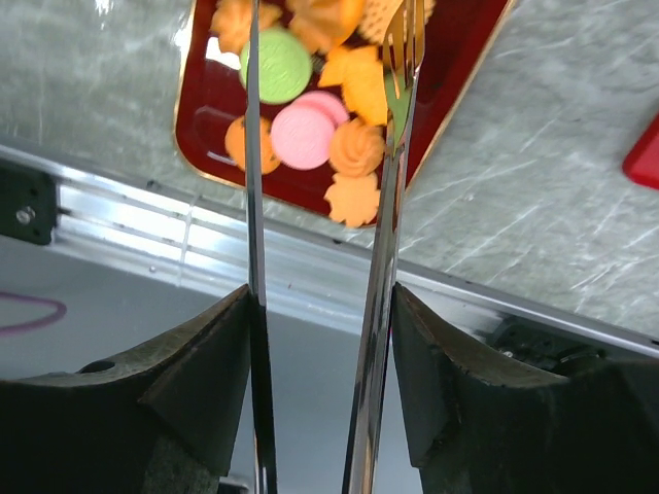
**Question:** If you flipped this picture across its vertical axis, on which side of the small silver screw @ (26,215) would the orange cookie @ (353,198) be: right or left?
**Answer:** left

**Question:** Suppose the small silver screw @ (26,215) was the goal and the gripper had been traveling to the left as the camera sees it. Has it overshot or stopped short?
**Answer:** stopped short

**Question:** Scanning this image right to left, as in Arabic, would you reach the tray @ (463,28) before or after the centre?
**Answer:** before

